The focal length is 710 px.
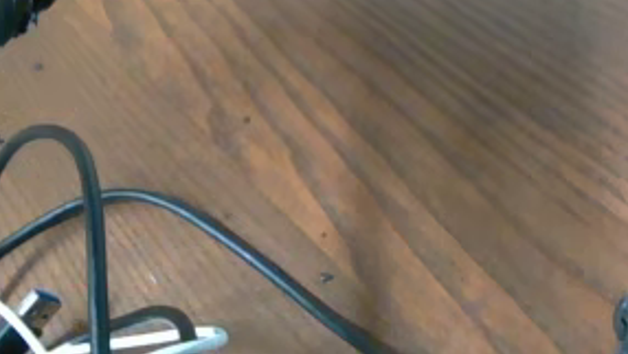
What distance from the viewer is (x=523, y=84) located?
0.910 feet

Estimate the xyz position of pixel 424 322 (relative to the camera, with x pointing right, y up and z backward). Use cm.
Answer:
(3.4, -4.6, -23.2)

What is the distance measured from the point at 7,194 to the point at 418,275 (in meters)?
0.17

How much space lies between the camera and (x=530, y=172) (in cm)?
25.6

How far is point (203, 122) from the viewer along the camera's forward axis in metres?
0.29

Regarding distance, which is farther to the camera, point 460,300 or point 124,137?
point 124,137

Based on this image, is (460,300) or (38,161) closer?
(460,300)

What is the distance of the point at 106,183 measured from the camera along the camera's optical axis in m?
0.29

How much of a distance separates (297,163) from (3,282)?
12.3cm

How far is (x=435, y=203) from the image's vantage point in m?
0.26

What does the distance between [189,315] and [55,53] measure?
16.2cm

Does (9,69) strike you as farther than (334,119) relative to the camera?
Yes

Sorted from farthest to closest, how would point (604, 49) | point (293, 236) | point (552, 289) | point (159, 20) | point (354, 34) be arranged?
1. point (159, 20)
2. point (354, 34)
3. point (604, 49)
4. point (293, 236)
5. point (552, 289)

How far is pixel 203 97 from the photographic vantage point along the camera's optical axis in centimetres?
30.2

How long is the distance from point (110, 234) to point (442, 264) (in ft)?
0.41

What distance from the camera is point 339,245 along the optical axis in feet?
0.83

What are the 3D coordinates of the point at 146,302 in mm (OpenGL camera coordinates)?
(-61, -45, -253)

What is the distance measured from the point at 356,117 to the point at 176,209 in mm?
79

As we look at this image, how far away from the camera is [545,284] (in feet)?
0.77

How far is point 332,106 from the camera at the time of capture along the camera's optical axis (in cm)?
28.7

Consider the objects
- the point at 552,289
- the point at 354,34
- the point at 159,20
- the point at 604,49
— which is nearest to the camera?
the point at 552,289

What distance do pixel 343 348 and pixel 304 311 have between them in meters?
0.02

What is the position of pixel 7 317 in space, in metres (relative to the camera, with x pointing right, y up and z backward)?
(-0.114, -0.052, -0.256)
